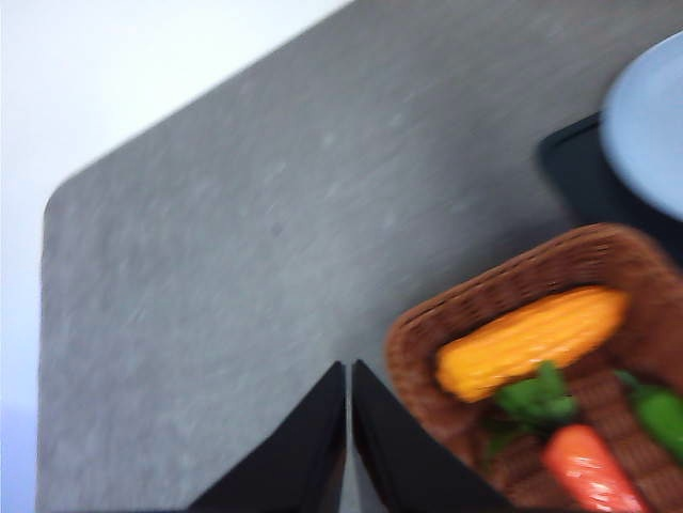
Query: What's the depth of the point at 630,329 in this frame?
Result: 35.1 cm
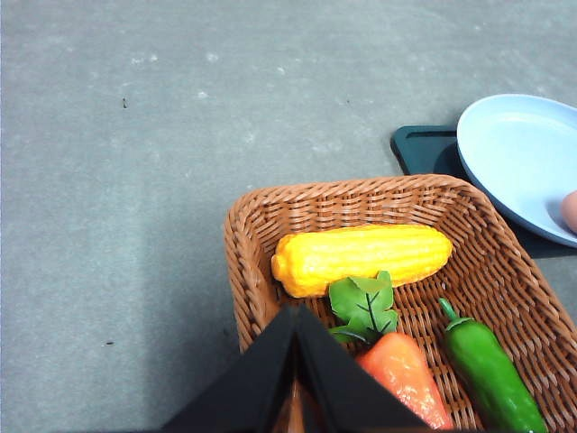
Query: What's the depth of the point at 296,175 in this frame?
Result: 38.9 cm
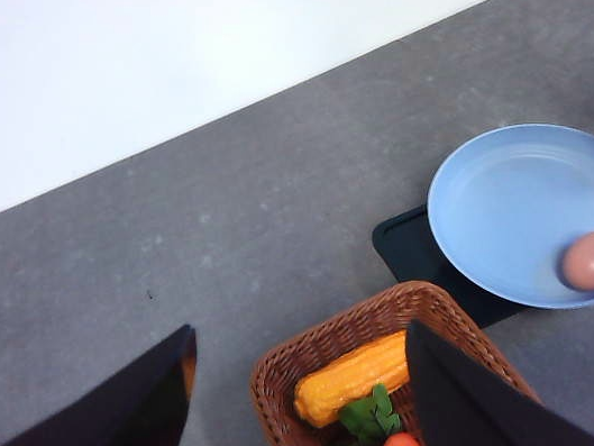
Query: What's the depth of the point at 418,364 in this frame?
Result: 11.3 cm
